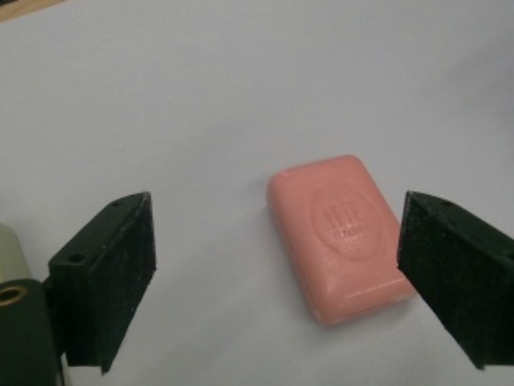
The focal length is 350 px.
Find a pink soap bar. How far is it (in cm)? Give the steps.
Position in the image: (334, 216)
Edge pixels: (313, 162), (371, 309)
Size in the image = sqrt((371 - 313)^2 + (309 - 162)^2) = 158 px
Physical size: about 7.5 cm
Depth = focal length * physical size / size in the image = 350 * 7.5 / 158 = 16.6 cm
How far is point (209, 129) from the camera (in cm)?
23.2
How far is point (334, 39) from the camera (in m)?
0.28
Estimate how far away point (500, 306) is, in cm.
6.6
